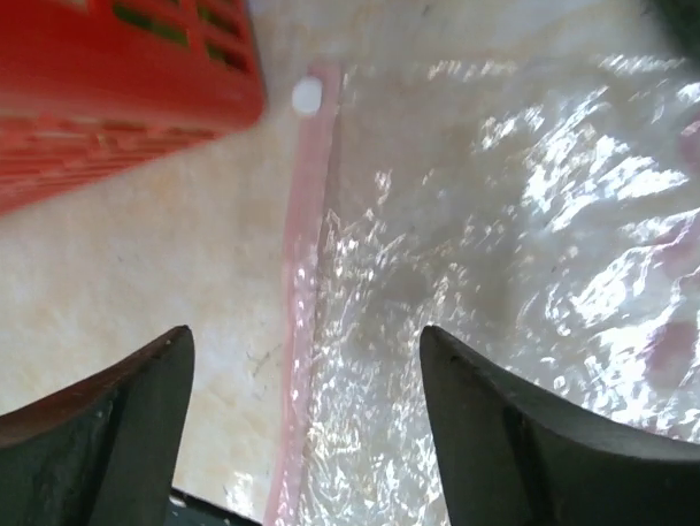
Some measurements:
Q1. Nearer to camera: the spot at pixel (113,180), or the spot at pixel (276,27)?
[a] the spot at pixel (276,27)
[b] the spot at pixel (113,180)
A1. a

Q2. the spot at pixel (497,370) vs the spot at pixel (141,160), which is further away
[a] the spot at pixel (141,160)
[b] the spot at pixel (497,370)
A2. a

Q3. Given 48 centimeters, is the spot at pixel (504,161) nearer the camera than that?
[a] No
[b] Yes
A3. b

